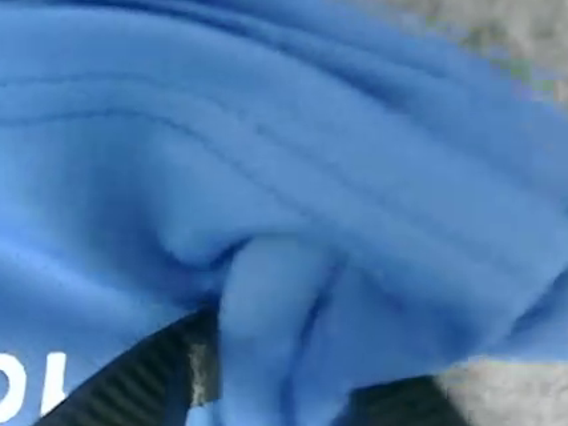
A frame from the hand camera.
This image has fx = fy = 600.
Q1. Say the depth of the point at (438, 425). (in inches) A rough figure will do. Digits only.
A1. 4

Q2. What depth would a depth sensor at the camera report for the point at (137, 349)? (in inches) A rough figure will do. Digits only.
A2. 4

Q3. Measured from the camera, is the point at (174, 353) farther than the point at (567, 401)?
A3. No

